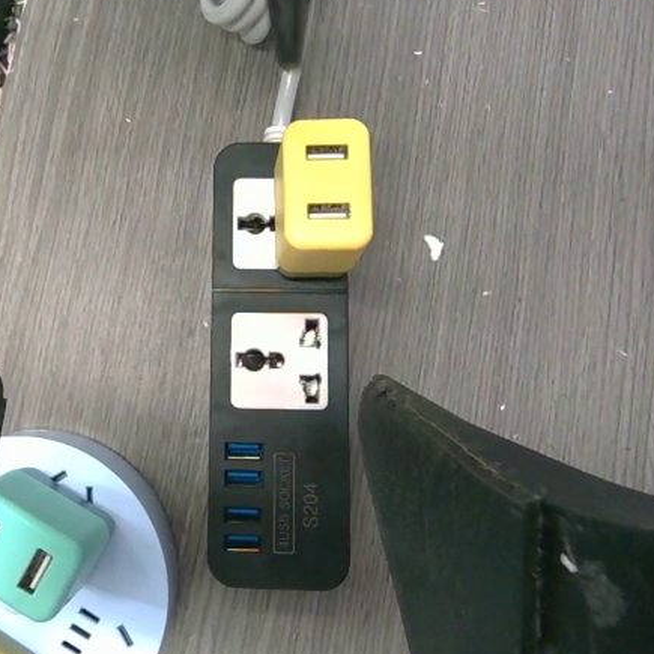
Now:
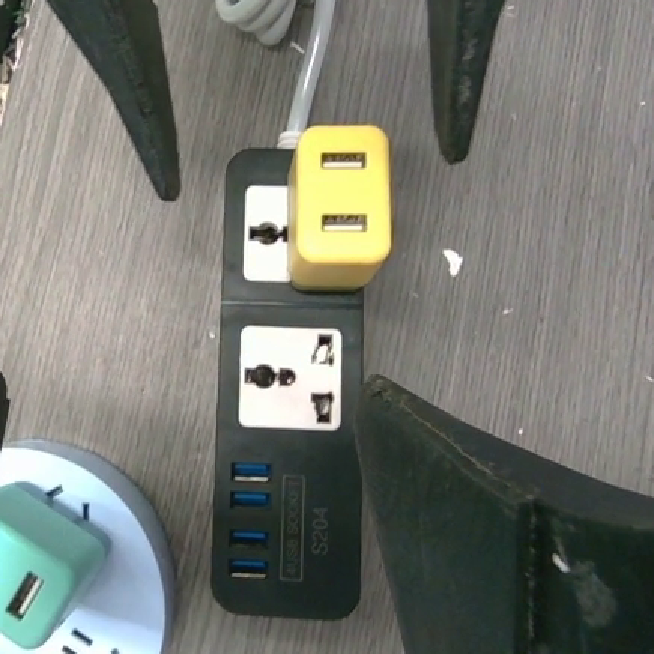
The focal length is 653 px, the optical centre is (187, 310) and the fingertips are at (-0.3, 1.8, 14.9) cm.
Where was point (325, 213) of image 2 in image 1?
[311, 202]
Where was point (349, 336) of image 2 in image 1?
[335, 319]
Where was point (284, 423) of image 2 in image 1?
[275, 403]
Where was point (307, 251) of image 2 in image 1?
[294, 239]
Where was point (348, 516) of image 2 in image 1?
[336, 490]
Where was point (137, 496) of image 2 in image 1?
[138, 480]
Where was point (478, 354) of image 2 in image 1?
[461, 334]
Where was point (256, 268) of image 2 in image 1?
[245, 256]
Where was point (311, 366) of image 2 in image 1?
[299, 349]
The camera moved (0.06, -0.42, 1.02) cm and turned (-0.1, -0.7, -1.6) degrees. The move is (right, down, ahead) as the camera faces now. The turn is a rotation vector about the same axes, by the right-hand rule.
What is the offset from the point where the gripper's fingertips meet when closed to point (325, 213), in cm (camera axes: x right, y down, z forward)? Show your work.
In image 1: (311, 202)
Lens distortion: small
Without the rotation = (311, 202) rotated by (0.1, 0.7, 1.6) degrees = (322, 204)
Shift in y = 204 - 213 = -9 px, too small to triangulate
Depth by eye ≈ 17.8 cm
Right of the camera = (x - centre x) × depth / focal length = (325 - 187) × 17.8 / 653 = 3.8 cm
Down from the camera = (y - centre y) × depth / focal length = (213 - 310) × 17.8 / 653 = -2.6 cm
From the fingertips = (right, down, depth) - fingertips = (3.8, -2.6, 17.8) - (-0.3, 1.8, 14.9) = (4.1, -4.4, 2.9) cm
Between the fingers? no
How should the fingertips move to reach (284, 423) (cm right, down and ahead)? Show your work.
In image 1: (275, 403)
Lens distortion: small
Without the rotation = (275, 403) rotated by (0.1, 0.7, 1.6) degrees = (280, 405)
Shift in y = 405 - 423 = -18 px
Pixels from centre = 405 - 310 = 95 px
Depth = (focal length × move down - pixels from centre × move ahead) / shift = (653 × (-0.42) - 95 × 1.02) / (-18) = (-274.26 - 96.9) / (-18) = -371.16 / (-18) = 20.6 cm
Right of the camera = (x - centre x) × depth / focal length = (284 - 187) × 20.6 / 653 = 3.1 cm
Down from the camera = (y - centre y) × depth / focal length = (423 - 310) × 20.6 / 653 = 3.6 cm
From the fingertips = (right, down, depth) - fingertips = (3.1, 3.6, 20.6) - (-0.3, 1.8, 14.9) = (3.4, 1.8, 5.7) cm
Between the fingers? no
